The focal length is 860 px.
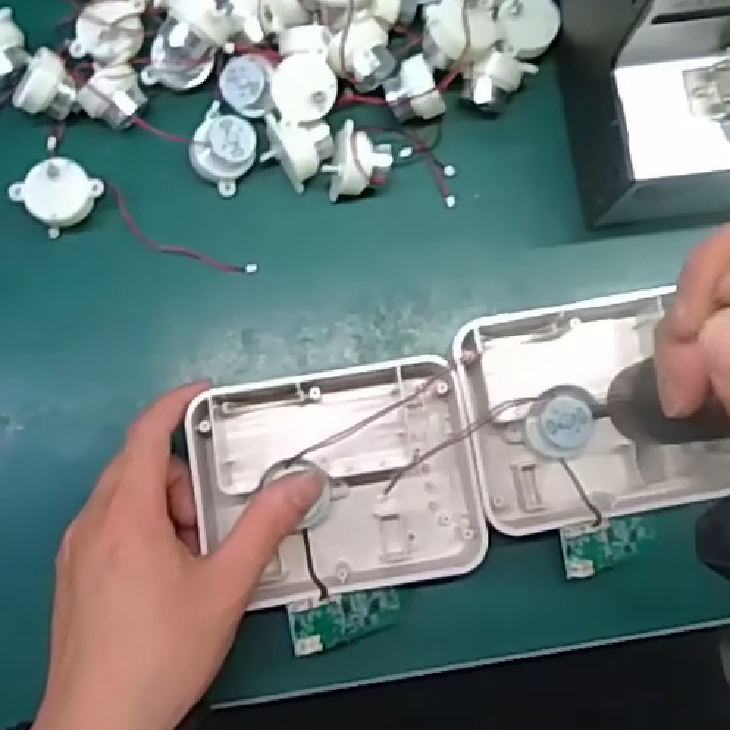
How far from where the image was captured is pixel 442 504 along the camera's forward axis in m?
0.43

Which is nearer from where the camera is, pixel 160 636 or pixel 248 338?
pixel 160 636

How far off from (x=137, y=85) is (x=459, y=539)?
0.928ft

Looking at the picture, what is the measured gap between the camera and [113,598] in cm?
34.7

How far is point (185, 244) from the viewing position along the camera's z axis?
1.466ft

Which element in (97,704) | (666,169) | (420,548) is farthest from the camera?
(420,548)

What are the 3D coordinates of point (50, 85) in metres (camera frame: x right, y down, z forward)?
(-0.159, -0.141, 0.424)

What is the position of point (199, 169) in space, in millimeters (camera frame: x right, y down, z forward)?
(-86, -102, 438)

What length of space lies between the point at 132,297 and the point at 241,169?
0.09m

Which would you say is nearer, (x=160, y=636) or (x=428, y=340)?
(x=160, y=636)

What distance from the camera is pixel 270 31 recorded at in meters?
0.44

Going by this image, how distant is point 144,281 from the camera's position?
452 millimetres

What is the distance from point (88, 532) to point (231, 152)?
192 millimetres

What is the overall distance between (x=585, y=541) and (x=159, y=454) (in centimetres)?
19.4

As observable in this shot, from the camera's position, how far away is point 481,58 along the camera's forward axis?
1.354 ft

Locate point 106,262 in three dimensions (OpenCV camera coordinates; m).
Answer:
(-0.137, -0.055, 0.452)

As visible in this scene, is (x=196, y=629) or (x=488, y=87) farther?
(x=488, y=87)

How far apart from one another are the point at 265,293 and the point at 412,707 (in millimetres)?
236

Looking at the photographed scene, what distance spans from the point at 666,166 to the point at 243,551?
248mm

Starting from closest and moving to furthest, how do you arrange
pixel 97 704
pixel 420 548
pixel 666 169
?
pixel 97 704, pixel 666 169, pixel 420 548

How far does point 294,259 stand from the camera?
0.45 m

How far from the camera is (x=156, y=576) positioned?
1.161 ft

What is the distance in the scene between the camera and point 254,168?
17.63 inches
